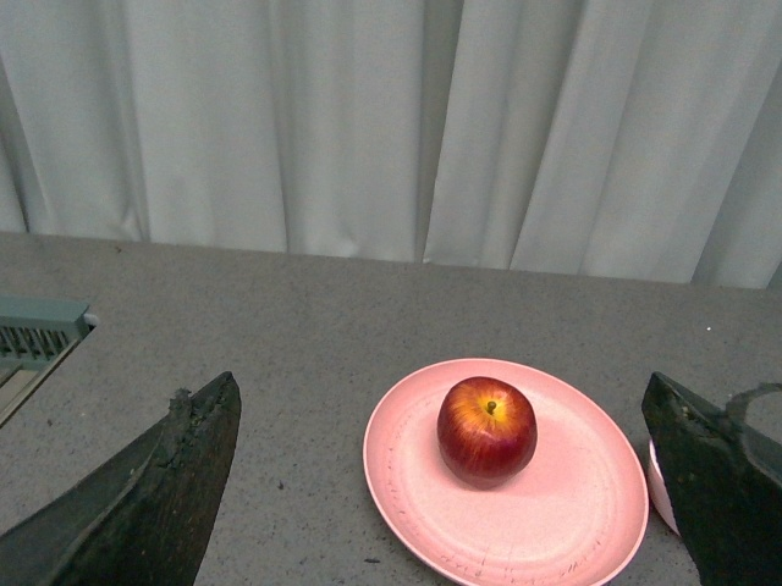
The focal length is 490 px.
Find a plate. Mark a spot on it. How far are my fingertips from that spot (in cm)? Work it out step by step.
Where the fingertips would meet: pixel (439, 388), depth ≈ 10.2 cm
Plate: pixel (563, 524), depth ≈ 37.2 cm
Ahead = object depth - fingertip depth = 37.2 - 10.2 = 27.0 cm
Right of the fingertips ≈ 12.3 cm
Down from the fingertips ≈ 15.4 cm
Total distance = √(ahead² + right² + down²) = √(27.0² + 12.3² + 15.4²) = 33.4 cm
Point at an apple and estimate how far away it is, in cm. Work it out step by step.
Location: (486, 426)
Opposite edges: (469, 483), (503, 381)
Span in pixels = √((503 - 469)² + (483 - 381)²) = 108 px
True span ≈ 8.4 cm
Depth = focal length · true span / span in pixels = 490 · 8.4 / 108 = 38.1 cm
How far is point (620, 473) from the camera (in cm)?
40.2
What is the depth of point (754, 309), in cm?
67.2
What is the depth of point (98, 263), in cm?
67.4
